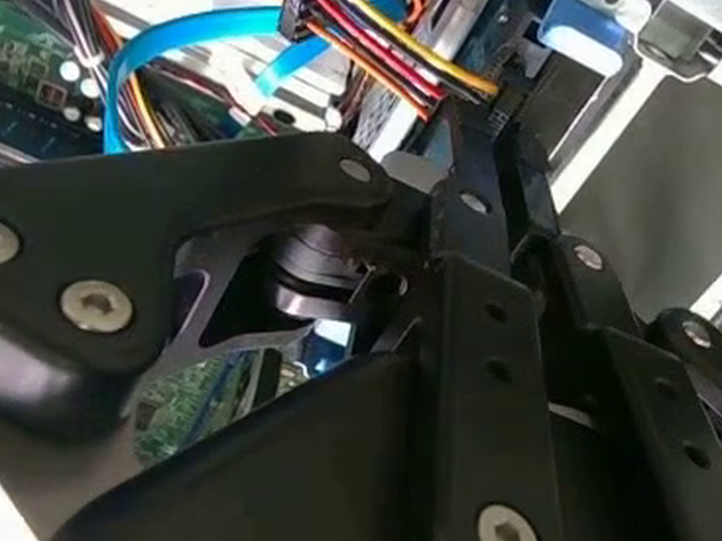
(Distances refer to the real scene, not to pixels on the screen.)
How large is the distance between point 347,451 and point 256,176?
4.0 centimetres

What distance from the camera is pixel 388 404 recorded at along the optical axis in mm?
82

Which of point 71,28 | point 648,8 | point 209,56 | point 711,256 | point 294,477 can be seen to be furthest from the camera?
point 209,56

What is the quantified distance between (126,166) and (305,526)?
0.046 m

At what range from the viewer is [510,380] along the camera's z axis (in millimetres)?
82

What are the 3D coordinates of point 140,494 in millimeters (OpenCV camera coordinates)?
(-17, 17, 64)

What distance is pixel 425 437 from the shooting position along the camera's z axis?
75mm

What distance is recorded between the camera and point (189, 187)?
3.65 inches

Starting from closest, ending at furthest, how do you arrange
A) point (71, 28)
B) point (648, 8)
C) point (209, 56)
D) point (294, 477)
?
point (294, 477)
point (648, 8)
point (71, 28)
point (209, 56)

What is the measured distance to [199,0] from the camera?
31.2cm

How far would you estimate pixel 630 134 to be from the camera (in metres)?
0.286

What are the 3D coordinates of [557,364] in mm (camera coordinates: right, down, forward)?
(28, 13, 111)

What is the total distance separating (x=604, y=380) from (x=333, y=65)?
23.5 centimetres

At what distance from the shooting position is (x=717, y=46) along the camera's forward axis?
14.7 cm

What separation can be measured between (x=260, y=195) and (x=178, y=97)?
0.609 feet

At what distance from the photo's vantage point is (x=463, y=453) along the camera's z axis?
0.070 metres

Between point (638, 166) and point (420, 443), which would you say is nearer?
point (420, 443)

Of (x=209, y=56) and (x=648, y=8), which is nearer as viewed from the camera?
(x=648, y=8)

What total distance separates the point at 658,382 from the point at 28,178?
0.074 meters

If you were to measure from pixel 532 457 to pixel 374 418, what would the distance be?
0.016 meters

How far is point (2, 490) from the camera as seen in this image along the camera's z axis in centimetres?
6.6

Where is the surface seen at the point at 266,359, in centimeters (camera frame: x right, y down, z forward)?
(-4.1, 3.8, 35.4)

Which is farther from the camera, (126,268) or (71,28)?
(71,28)
